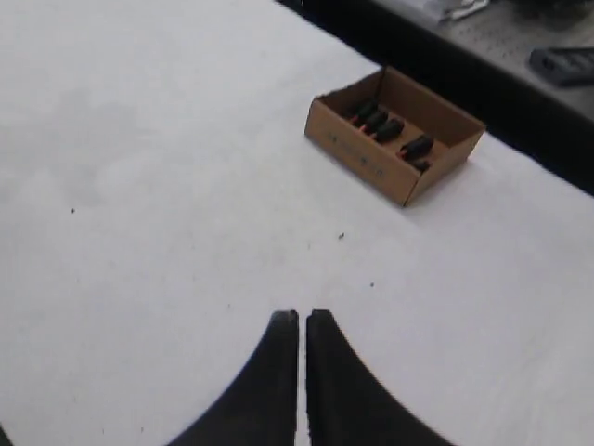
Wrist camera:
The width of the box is 166 mm.
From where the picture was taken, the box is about 482 mm away.
